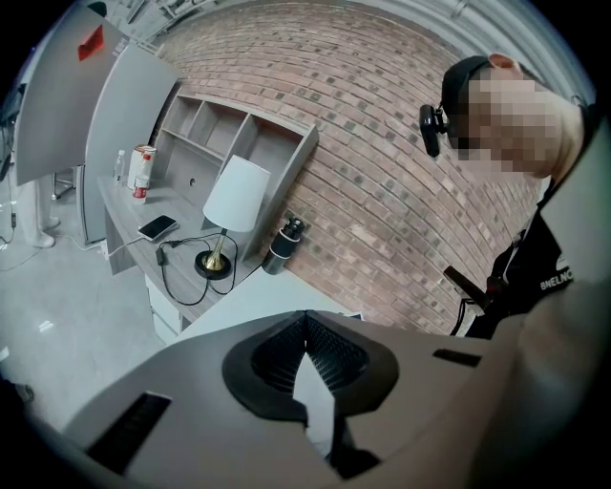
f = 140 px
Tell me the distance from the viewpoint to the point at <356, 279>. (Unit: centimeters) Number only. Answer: 64.4
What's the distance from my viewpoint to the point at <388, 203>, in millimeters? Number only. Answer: 537
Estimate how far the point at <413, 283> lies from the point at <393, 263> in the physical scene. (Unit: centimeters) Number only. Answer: 16.3
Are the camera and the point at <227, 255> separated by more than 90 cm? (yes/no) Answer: no
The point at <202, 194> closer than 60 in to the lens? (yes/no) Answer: yes
